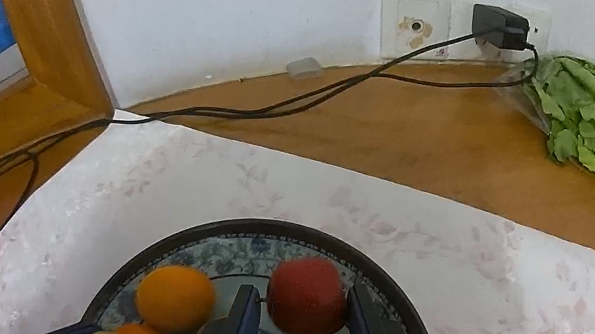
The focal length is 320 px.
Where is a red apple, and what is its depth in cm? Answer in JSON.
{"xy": [307, 297], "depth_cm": 10.9}
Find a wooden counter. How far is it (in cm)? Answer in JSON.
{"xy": [410, 137], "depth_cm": 25.5}
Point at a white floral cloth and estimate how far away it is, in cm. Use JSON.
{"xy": [541, 304], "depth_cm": 14.2}
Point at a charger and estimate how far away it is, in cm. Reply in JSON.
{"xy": [499, 27], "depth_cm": 25.2}
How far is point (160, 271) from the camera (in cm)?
13.8
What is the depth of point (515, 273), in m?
0.158
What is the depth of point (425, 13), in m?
0.305
